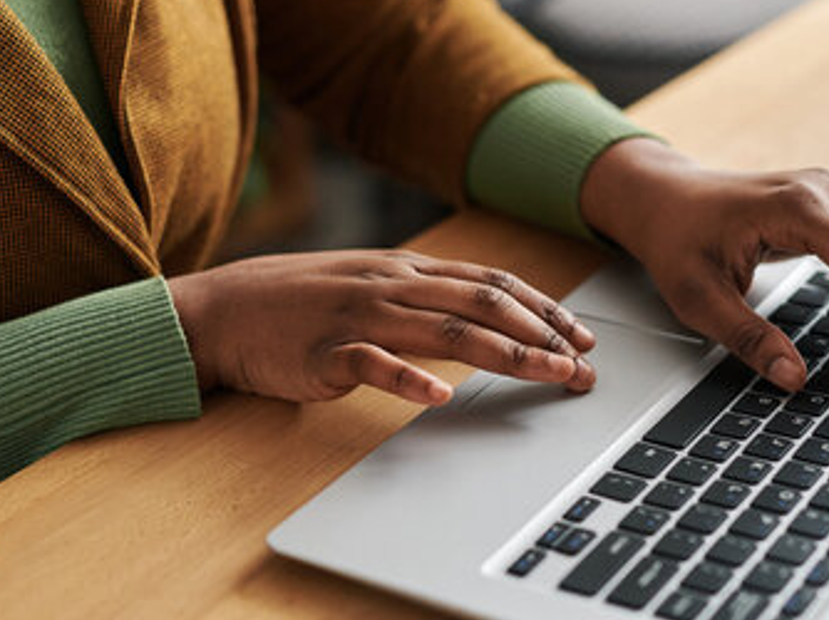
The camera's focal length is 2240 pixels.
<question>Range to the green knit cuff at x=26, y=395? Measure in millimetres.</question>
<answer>967</answer>
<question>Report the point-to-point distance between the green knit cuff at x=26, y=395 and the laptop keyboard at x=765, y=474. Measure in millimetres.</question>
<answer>320</answer>
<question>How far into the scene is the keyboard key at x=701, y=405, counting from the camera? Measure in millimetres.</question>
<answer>945</answer>
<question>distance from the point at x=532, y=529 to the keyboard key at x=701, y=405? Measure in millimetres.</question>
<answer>110</answer>
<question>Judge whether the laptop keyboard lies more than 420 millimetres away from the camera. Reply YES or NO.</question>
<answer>YES.</answer>
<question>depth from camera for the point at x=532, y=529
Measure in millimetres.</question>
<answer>876</answer>
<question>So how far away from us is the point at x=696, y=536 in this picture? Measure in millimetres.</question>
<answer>852</answer>
